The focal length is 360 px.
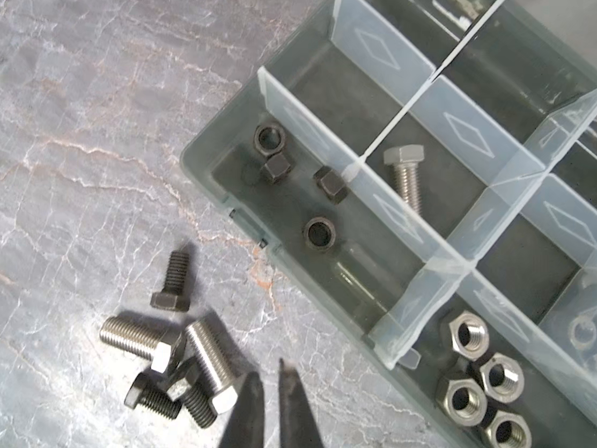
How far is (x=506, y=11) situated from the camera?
21.6 centimetres

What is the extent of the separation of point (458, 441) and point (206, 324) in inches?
5.83

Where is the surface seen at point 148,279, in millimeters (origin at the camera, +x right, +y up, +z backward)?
(-99, -34, -235)

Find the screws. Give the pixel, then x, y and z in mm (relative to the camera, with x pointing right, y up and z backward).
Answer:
[163, 356], at (-78, -71, -210)

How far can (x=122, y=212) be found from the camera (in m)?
0.237

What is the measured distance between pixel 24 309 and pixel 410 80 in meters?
0.280

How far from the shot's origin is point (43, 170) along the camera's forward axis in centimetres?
23.5

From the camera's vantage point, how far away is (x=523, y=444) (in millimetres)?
229

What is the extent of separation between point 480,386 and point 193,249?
189 millimetres

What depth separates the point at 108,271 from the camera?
234mm

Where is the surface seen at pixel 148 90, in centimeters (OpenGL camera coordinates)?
(-10.8, 8.9, -24.4)

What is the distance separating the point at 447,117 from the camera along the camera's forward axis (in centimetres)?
21.8

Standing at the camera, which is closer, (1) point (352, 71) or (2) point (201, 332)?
(2) point (201, 332)

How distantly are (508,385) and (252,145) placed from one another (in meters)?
0.203

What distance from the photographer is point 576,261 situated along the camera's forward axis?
24.3 centimetres

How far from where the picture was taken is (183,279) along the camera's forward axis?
0.226 meters

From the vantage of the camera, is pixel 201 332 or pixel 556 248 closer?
pixel 201 332
